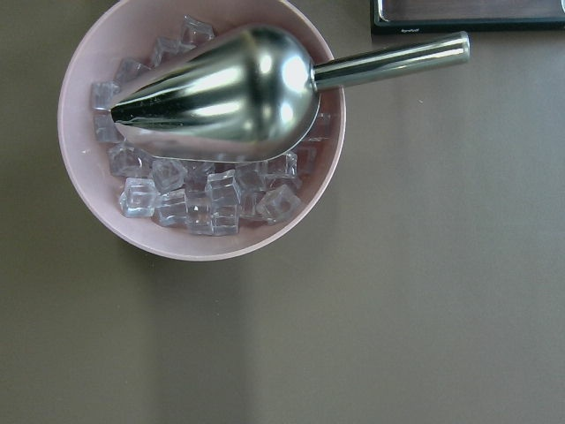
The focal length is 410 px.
farther from viewpoint the spot at (98, 345) vs the spot at (227, 26): The spot at (98, 345).
est. distance the spot at (98, 345) to the spot at (89, 350): 0.009m.
the spot at (260, 26) camera depth: 0.271m.
estimated depth of the spot at (320, 277): 0.370m.
the spot at (268, 313) depth (from camera): 0.370m.
the spot at (456, 160) z-depth: 0.371m.
dist the spot at (260, 26) to the spot at (227, 26): 0.062m.
